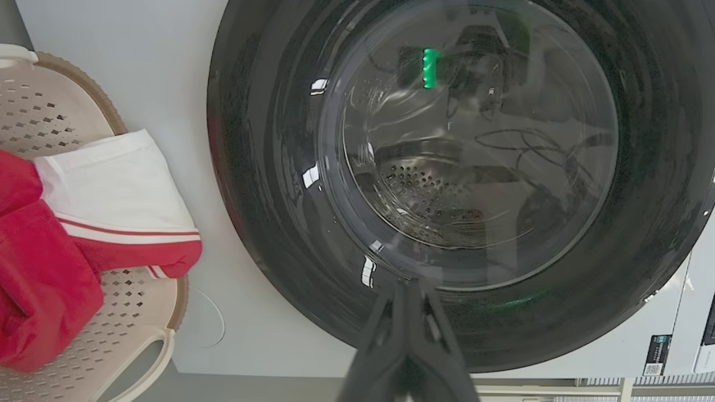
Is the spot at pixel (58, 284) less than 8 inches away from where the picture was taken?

No

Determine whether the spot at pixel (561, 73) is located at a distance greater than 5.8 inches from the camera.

Yes

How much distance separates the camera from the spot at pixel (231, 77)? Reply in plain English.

I'd say 14.6 inches.

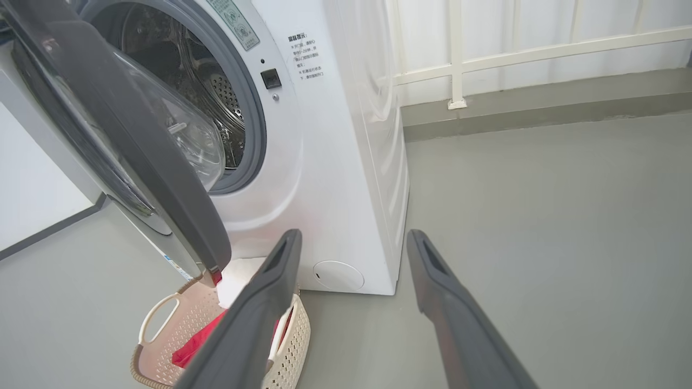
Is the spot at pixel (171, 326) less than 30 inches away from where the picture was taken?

Yes

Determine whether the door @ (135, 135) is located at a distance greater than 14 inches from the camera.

No

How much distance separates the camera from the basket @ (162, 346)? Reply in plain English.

I'd say 18.8 inches.

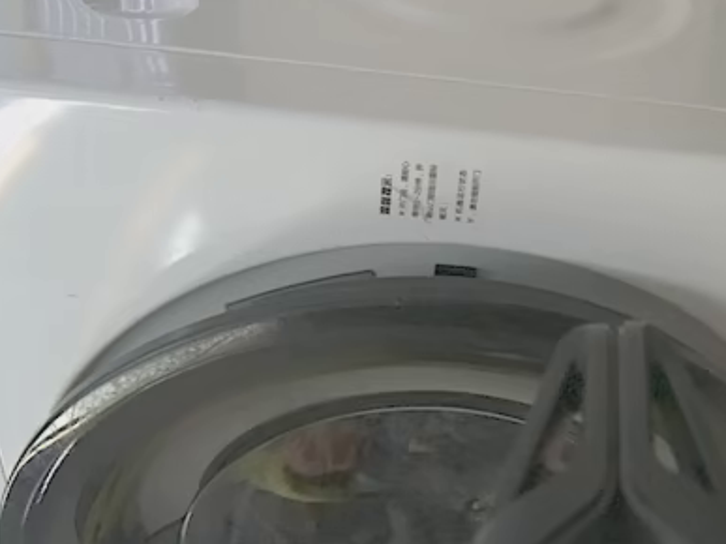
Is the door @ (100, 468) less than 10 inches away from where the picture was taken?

No

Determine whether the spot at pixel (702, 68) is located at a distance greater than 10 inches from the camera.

Yes

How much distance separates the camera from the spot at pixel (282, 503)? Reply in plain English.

I'd say 22.3 inches.

